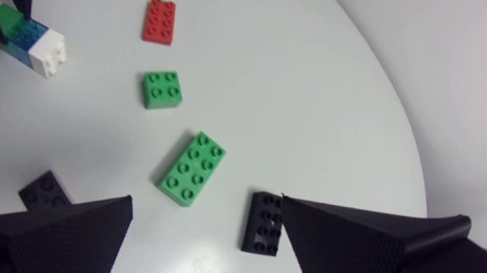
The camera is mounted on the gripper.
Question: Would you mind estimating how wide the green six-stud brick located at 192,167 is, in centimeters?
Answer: The green six-stud brick located at 192,167: about 3.1 cm.

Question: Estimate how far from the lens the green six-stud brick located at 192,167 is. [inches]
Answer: 8.6 in.

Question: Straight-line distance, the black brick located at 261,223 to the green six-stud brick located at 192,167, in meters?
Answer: Somewhere around 0.088 m.

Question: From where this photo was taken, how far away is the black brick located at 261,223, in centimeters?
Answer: I'd say 23.2 cm.

